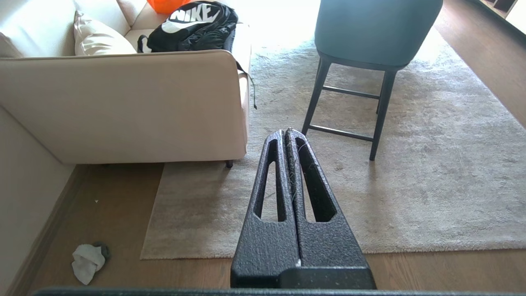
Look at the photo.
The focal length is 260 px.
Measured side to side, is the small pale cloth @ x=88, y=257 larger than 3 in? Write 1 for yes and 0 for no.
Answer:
1
